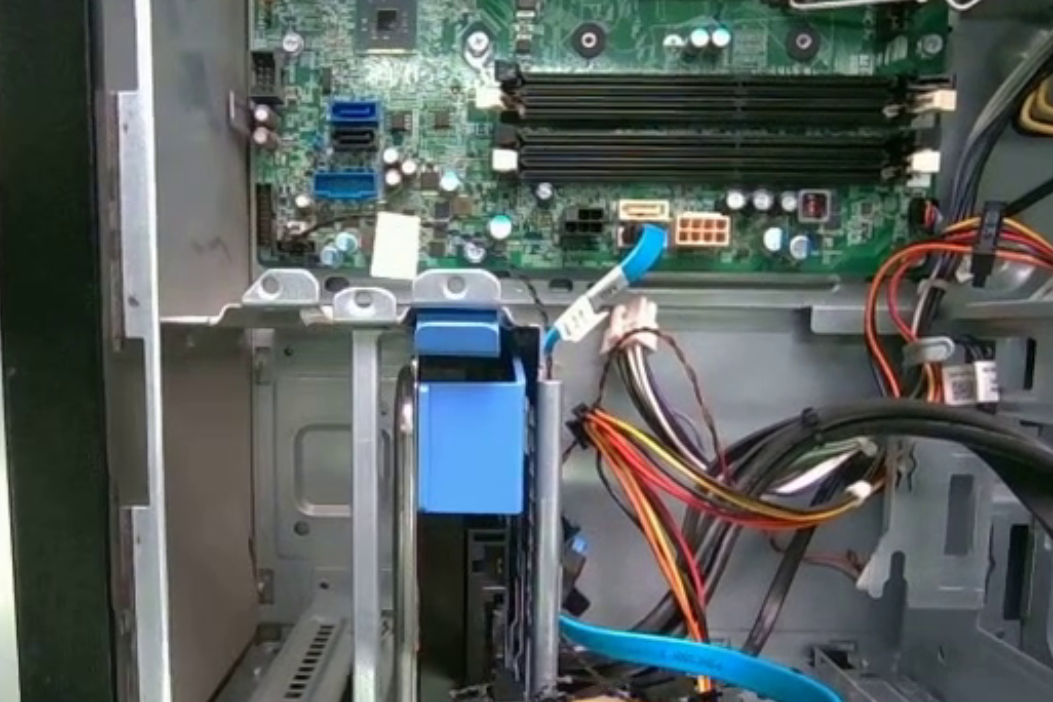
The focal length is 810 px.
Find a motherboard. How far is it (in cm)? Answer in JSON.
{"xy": [524, 93], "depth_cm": 28.3}
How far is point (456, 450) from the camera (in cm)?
16.2
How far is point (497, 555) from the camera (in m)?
0.170
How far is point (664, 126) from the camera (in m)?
0.287
